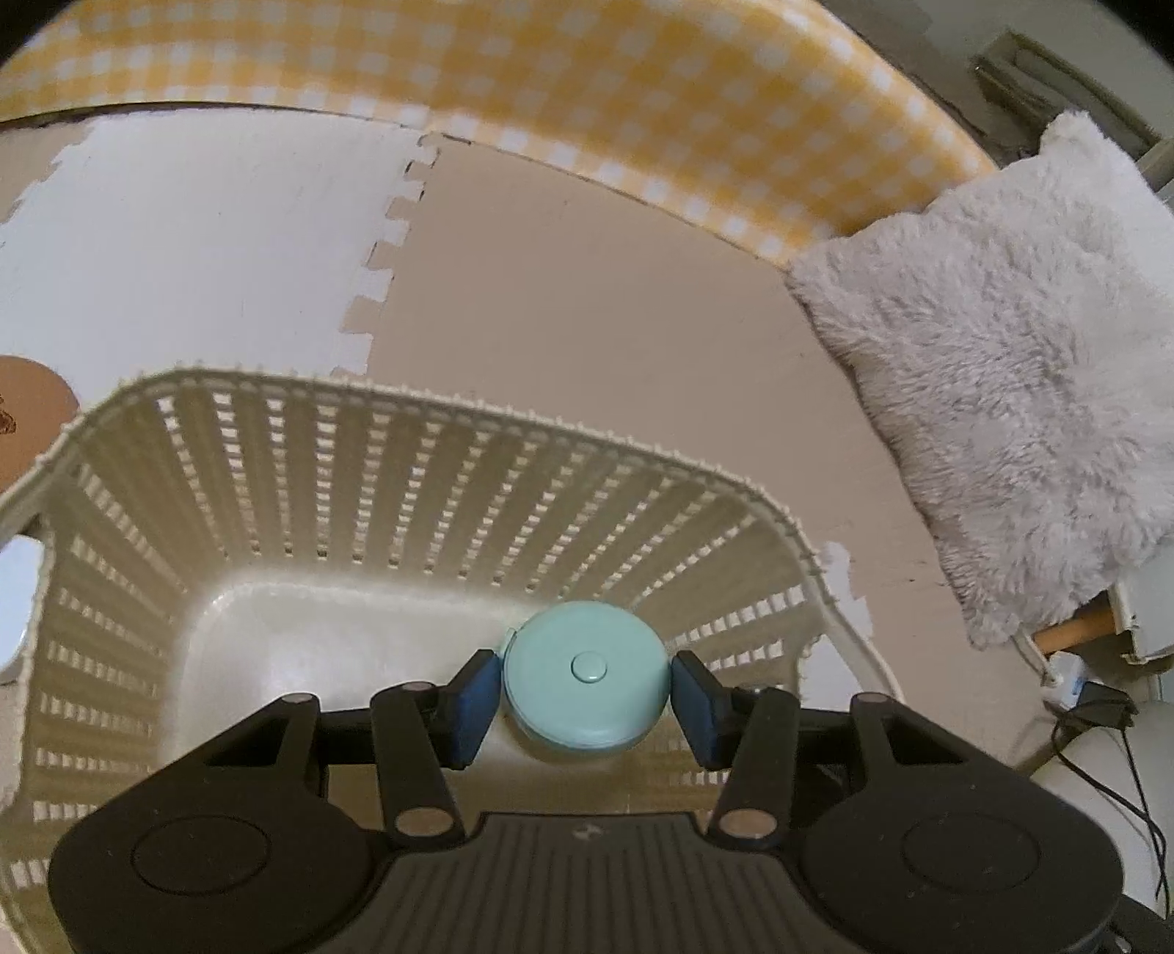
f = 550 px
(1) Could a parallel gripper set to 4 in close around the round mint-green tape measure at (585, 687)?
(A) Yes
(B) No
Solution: A
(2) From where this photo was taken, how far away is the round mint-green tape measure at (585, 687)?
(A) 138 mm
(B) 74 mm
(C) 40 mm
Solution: A
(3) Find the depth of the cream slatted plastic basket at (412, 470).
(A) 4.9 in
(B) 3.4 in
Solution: A
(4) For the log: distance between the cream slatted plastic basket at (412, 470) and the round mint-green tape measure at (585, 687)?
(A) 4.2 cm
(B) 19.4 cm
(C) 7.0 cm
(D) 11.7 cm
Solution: C
